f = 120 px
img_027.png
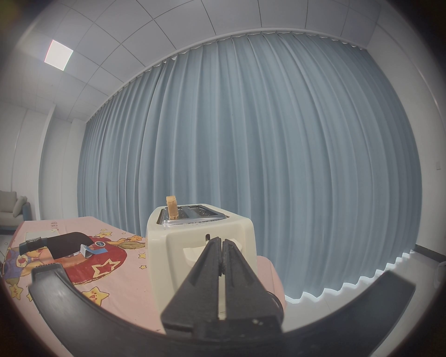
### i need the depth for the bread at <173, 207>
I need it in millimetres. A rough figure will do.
150 mm

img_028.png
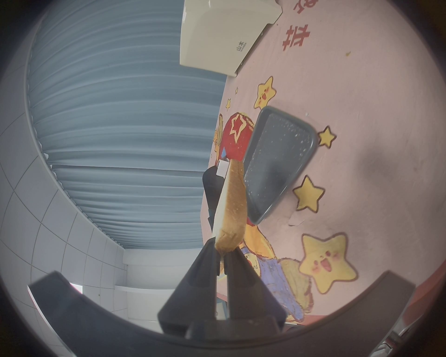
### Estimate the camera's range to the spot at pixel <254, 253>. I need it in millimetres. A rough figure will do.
191 mm

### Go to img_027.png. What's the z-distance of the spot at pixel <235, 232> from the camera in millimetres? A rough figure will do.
123 mm

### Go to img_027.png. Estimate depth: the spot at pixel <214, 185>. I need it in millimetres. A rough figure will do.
863 mm

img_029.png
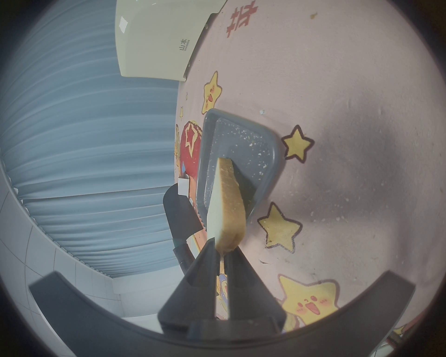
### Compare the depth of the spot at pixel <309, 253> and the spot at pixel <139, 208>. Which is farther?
The spot at pixel <139, 208>

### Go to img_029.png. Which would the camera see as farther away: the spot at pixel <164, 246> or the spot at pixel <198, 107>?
The spot at pixel <164, 246>

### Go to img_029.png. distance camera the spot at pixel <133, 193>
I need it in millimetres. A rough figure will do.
974 mm

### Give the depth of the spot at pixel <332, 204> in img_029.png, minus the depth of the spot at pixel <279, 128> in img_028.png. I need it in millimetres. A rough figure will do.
-89 mm

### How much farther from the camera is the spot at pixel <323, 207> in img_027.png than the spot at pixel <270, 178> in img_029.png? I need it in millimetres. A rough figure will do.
596 mm

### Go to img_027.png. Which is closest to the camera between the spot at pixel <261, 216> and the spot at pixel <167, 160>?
The spot at pixel <261, 216>

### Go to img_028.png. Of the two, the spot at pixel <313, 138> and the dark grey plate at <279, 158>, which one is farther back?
The dark grey plate at <279, 158>

